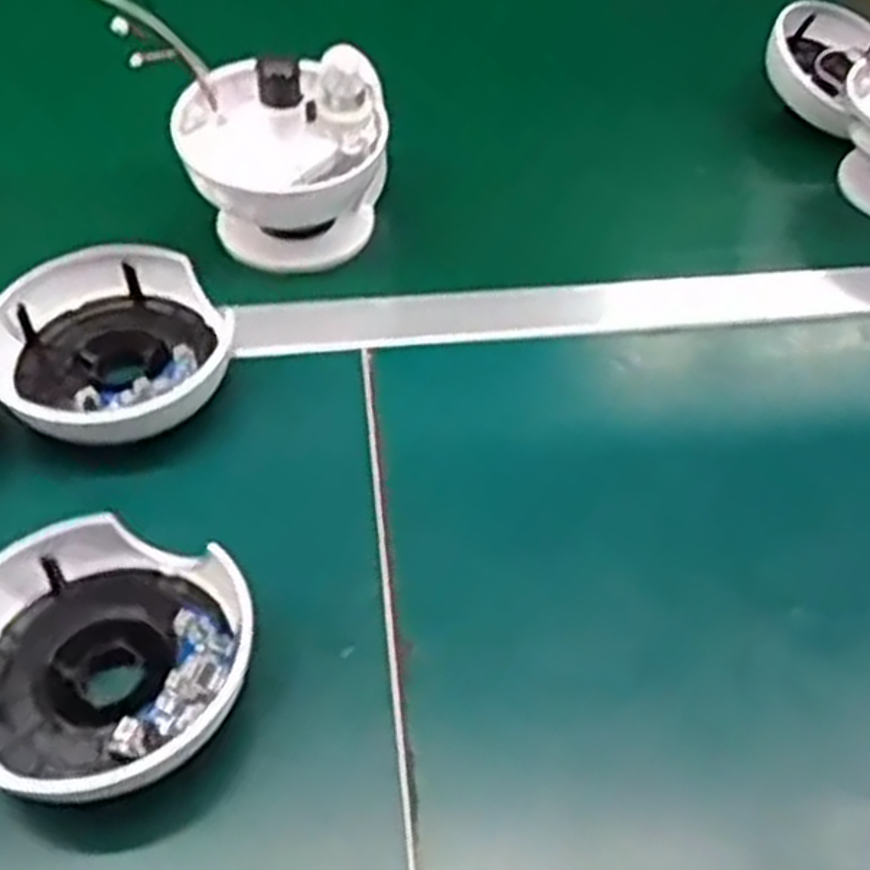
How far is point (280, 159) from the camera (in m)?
0.585
